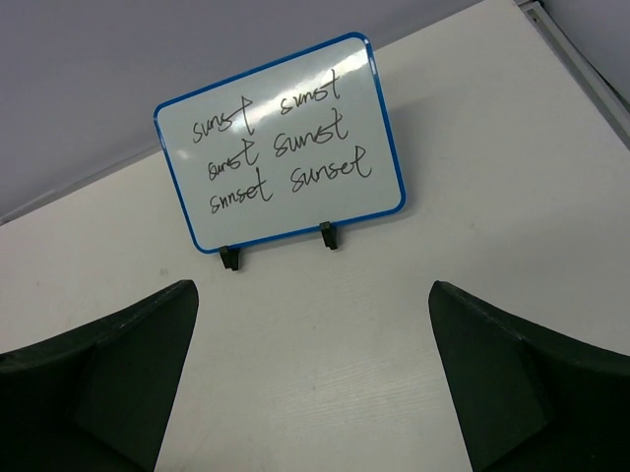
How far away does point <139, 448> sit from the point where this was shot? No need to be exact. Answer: 0.10 meters
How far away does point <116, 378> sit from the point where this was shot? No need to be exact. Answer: 0.09 meters
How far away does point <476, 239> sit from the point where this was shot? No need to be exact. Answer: 0.43 meters
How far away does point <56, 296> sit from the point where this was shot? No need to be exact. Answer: 0.67 meters
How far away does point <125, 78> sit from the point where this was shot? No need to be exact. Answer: 0.63 meters
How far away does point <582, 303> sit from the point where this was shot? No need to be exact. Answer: 0.37 meters
